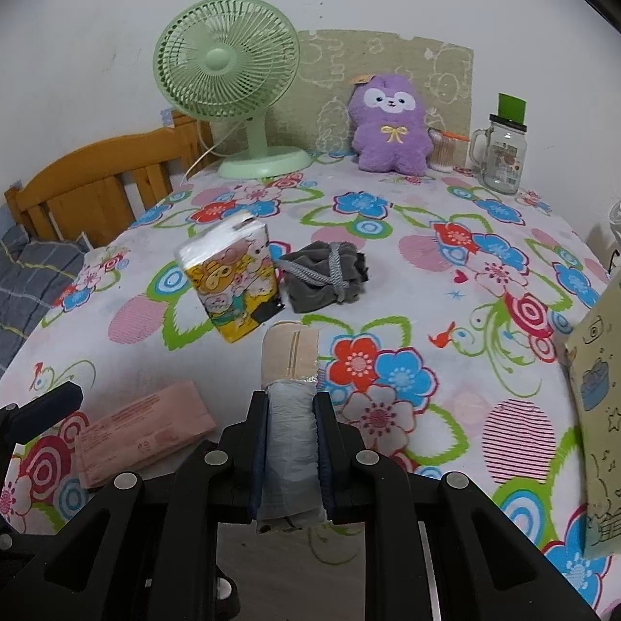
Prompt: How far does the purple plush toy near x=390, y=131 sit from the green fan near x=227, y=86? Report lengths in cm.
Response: roughly 26 cm

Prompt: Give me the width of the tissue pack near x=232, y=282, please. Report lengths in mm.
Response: I'd estimate 47 mm.

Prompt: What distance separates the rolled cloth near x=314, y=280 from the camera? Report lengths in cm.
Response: I'd say 19 cm.

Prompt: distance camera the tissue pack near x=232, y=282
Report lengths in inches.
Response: Close to 6 in.

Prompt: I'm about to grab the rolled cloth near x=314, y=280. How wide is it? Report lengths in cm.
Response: About 6 cm.

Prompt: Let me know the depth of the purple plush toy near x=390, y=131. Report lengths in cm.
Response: I'd estimate 38 cm.

